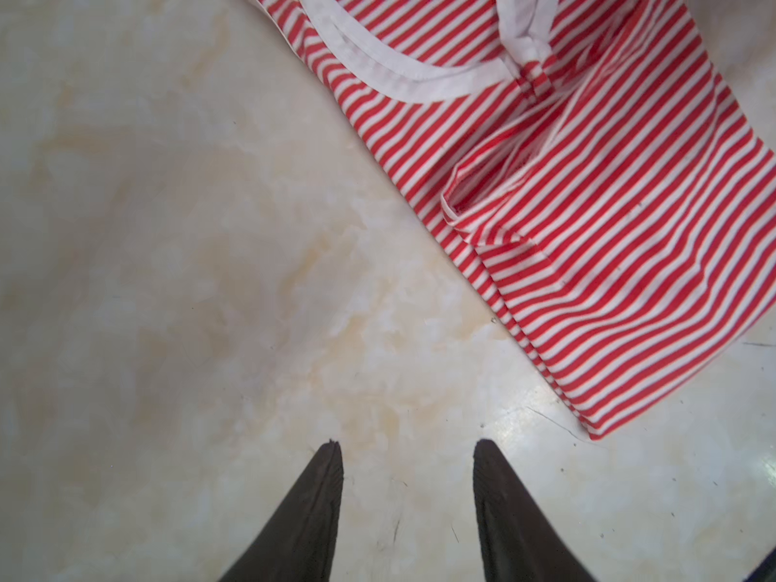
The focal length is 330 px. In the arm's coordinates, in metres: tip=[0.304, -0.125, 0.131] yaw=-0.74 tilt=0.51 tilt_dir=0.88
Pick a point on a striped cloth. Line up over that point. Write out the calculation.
Striped cloth: at (556, 132)
Where the gripper would land: (406, 373)
Error right in the picture ≈ 0.093 m
Error up in the picture ≈ 0.142 m
Picture right, in the arm's axes = (cos(yaw), sin(yaw)) = (cos(-0.74), sin(-0.74)) = (0.738, -0.674)
Picture up, in the arm's axes = (-sin(yaw), cos(yaw)) = (0.674, 0.738)
Move = error right × picture right + error up × picture up = 0.093 × (0.738, -0.674) + 0.142 × (0.674, 0.738) = (0.164, 0.042) m
Target = tip + move = (0.304, -0.125) + (0.164, 0.042) = (0.468, -0.083) m
Distance to move = √(0.164² + 0.042²) = 0.169 m
Lined up to begin with (within 0.02 m)? 0.169 ≥ 0.02, so no
